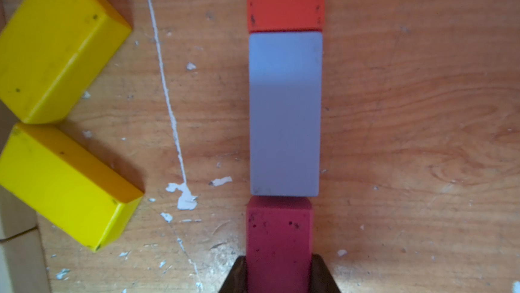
the red block seen at (286, 3) range from camera: 7.6 cm
the grey-purple block seen at (284, 112) forward separation from the gripper tips along the gripper's pointing direction: 1.5 cm
vertical gripper jog to the magenta block seen at (278, 234) in wrist frame: up by 2.3 cm
the red block seen at (286, 3) lateral position vs fingertips: right by 0.2 cm
the magenta block seen at (278, 234) depth estimate: 8.2 cm
